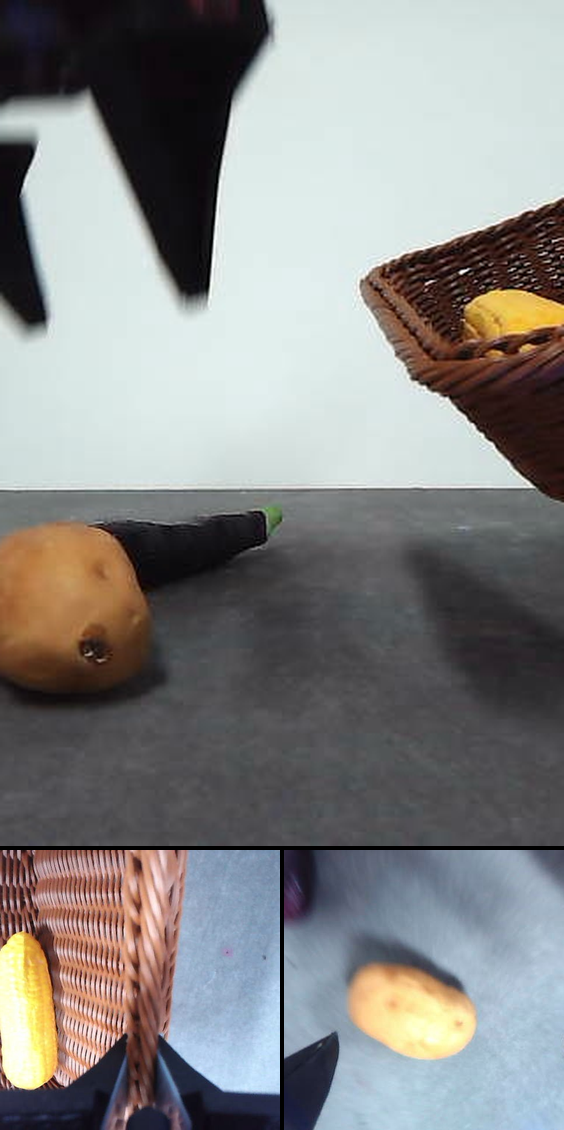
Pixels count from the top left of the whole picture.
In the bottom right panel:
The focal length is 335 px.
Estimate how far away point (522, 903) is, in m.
0.27
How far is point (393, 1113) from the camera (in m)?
0.27
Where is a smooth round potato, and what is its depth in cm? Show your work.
Pixel: (411, 1011)
Edges: (352, 979), (467, 1043)
Apparent size = sqrt((467 - 352)**2 + (1043 - 979)**2) = 132 px
True size ~ 9.3 cm
Depth = focal length * true size / apparent size = 335 * 9.3 / 132 = 23.6 cm
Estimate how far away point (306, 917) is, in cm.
26.9
